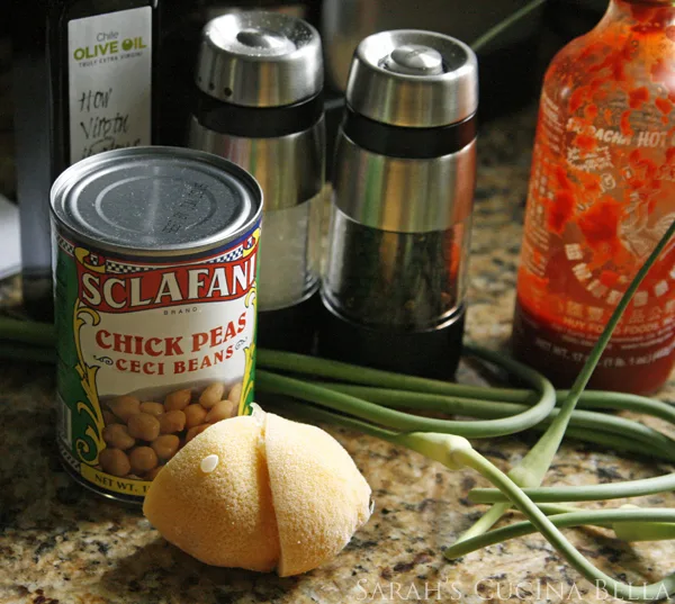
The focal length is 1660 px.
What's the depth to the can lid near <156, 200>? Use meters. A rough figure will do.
0.61 meters
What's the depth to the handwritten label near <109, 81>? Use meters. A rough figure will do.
0.66 meters
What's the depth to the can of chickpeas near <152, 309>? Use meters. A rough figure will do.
0.58 meters
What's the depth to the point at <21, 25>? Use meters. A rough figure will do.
0.65 meters
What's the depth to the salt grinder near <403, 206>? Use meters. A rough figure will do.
0.65 meters
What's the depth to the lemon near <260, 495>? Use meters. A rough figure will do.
0.58 meters
